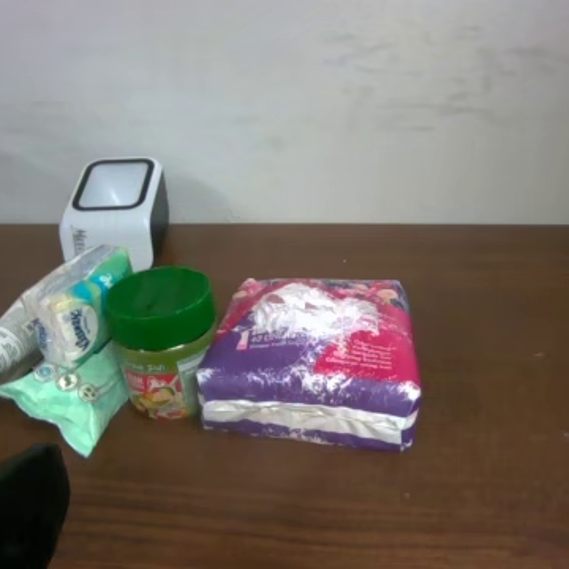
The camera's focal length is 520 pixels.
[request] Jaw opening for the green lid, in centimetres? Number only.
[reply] 6.2
